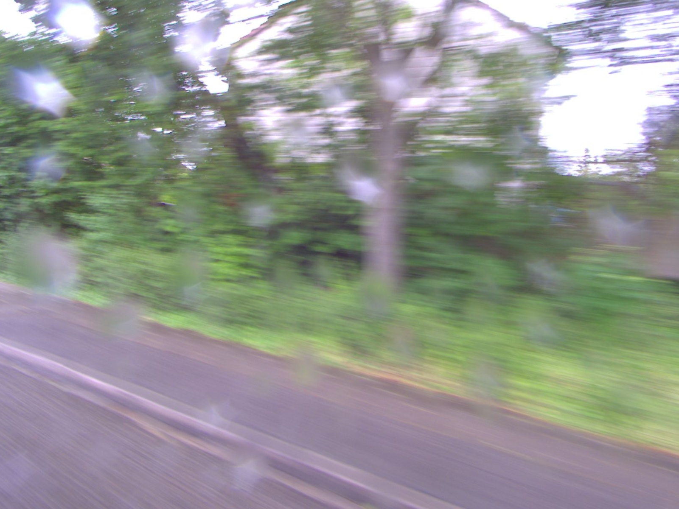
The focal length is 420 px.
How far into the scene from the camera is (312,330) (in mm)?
5914

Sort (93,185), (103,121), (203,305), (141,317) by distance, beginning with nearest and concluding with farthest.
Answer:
(203,305) → (141,317) → (103,121) → (93,185)

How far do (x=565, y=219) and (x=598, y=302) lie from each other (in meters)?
2.04

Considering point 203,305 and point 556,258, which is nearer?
point 203,305

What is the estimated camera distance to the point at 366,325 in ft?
17.5

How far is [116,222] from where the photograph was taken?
366 inches

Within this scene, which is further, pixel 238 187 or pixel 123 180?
pixel 123 180

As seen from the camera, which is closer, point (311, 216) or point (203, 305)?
point (203, 305)

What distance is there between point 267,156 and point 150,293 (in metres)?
3.22

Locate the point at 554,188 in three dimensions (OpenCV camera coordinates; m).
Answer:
(3.30, -0.97, 6.53)

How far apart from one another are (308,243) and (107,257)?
3.59 m

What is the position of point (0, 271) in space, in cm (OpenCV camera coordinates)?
(-775, 37, 938)

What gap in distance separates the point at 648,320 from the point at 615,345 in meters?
1.31

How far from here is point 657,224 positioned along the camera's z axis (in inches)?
277

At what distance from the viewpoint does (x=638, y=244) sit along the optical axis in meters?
7.14

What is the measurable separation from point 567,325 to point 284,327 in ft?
13.6

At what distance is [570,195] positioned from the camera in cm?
647

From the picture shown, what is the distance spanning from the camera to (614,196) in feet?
24.3

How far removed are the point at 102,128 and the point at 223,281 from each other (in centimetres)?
341

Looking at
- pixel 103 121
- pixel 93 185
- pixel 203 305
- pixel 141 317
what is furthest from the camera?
pixel 93 185

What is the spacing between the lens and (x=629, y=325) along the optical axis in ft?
17.1

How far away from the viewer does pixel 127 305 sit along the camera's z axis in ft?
23.7

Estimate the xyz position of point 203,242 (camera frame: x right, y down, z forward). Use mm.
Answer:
(-2512, -209, 7703)
